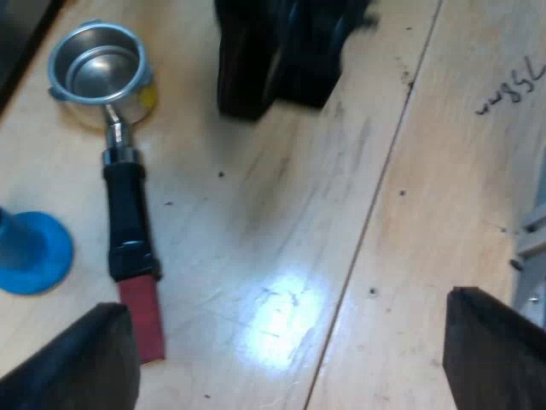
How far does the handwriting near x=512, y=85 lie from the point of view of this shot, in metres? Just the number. 0.374
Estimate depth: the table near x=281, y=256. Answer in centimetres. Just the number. 32.8
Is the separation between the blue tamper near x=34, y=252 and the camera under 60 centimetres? Yes
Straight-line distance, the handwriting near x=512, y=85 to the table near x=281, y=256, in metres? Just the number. 0.209
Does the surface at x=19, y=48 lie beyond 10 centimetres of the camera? Yes
